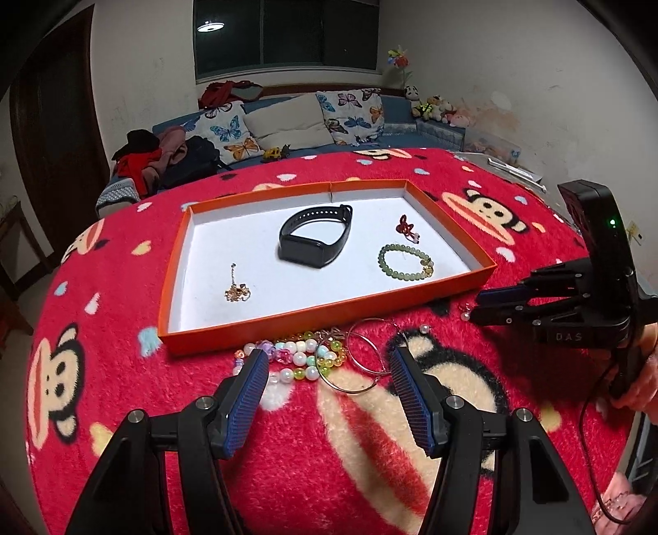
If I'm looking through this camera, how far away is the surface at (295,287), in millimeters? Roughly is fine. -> 219 mm.
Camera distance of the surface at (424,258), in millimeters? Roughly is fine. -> 251 mm.
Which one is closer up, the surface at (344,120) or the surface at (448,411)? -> The surface at (448,411).
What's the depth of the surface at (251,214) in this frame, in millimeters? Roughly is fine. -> 298 mm.
